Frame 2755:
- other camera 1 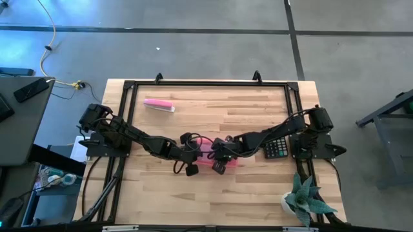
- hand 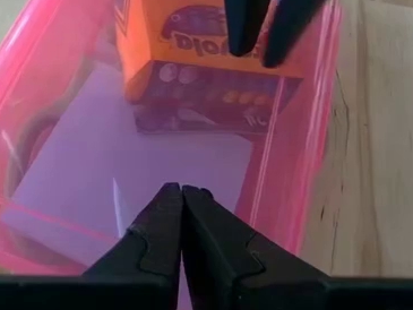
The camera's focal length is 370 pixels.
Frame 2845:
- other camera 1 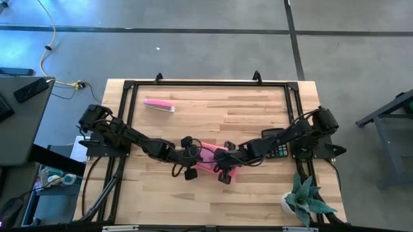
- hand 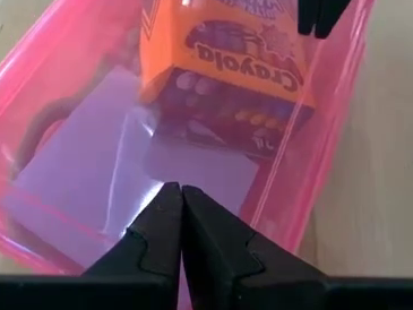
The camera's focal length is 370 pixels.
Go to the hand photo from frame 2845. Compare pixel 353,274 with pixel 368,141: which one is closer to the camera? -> Pixel 353,274 is closer to the camera.
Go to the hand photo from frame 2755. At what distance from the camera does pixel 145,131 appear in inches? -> Close to 6.4 inches.
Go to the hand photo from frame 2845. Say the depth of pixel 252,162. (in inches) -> Around 6.4 inches.
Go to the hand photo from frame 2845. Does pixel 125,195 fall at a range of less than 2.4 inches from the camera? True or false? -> False
